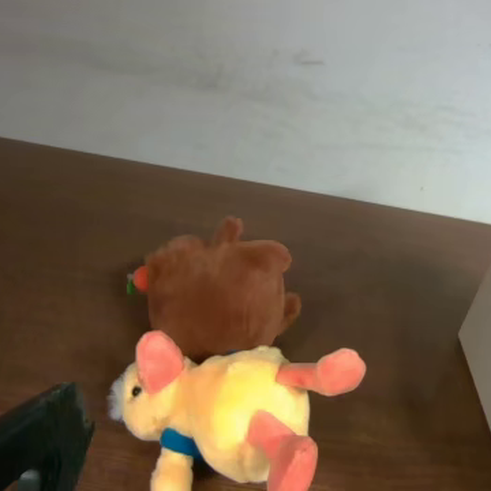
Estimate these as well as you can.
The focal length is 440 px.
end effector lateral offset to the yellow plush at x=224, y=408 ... 3.8 centimeters left.
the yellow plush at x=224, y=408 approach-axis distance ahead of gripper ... 9.1 centimeters.
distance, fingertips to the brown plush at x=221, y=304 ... 20.0 centimeters.
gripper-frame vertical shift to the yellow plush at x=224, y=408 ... 9.6 centimeters down.
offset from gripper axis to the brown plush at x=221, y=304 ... 5.2 centimeters left, then 8.9 centimeters down.
